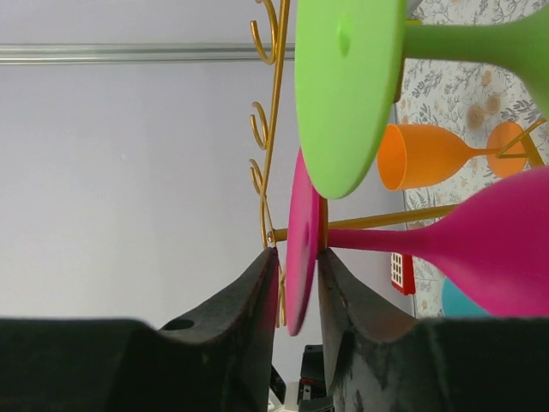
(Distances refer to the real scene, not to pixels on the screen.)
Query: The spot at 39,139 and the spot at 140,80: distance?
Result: The spot at 140,80 lies at a distance from the spot at 39,139 of about 23.5 centimeters.
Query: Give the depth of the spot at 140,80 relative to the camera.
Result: The estimated depth of the spot at 140,80 from the camera is 81.3 centimeters.
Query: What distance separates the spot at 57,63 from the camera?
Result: From where the picture was taken, the spot at 57,63 is about 79.4 centimeters away.
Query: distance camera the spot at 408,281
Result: Along the camera's viewing axis, the spot at 408,281 is 76.9 centimeters out.
